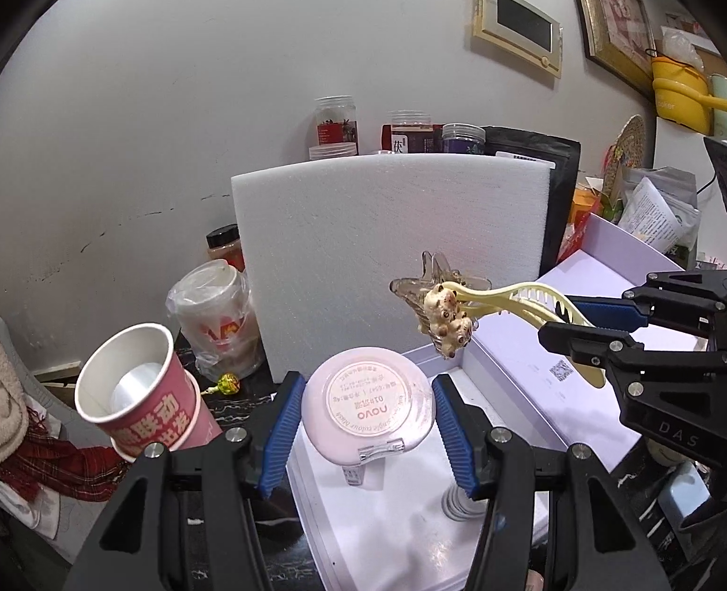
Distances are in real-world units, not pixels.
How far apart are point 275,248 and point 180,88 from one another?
33.9cm

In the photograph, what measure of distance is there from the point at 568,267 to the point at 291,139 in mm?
434

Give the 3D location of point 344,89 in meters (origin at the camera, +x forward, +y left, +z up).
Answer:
(0.360, 0.029, 0.316)

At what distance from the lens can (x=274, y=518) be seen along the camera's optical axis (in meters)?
0.196

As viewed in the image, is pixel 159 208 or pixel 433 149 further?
pixel 159 208

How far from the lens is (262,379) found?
341 millimetres

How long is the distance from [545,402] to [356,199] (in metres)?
0.255

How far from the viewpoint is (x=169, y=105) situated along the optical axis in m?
0.300

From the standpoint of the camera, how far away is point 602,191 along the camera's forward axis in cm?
39.2

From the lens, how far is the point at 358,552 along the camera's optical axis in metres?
0.168

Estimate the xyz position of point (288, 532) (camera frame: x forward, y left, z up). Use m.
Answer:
(0.185, 0.067, -0.209)

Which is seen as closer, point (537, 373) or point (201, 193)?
point (537, 373)

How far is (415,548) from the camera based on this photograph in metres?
0.167

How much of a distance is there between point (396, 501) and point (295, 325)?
20.5 cm

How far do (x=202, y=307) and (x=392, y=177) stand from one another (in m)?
0.231

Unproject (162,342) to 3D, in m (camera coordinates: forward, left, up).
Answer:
(0.157, 0.134, -0.030)

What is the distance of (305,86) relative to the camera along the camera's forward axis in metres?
0.346

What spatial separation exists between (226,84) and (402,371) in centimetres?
46.0

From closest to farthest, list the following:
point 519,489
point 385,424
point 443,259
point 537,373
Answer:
point 519,489 → point 385,424 → point 537,373 → point 443,259

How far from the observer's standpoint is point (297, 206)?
255 millimetres

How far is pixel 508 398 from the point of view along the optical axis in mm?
249

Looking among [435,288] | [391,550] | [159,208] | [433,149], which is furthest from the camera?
[159,208]

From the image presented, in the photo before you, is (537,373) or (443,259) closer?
(537,373)
